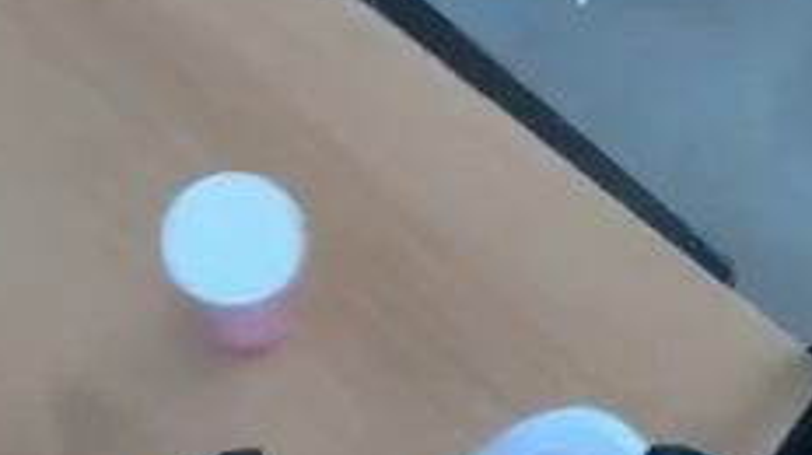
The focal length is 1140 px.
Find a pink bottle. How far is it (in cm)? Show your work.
Position in the image: (239, 253)
Edges: (162, 262), (302, 262)
Size in pixels = 302 - 162 = 140 px
True size ≈ 2.6 cm
Depth = focal length * true size / size in pixels = 1140 * 2.6 / 140 = 21.2 cm
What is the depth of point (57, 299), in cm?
27.2
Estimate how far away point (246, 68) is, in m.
0.287
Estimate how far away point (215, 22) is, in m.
0.289
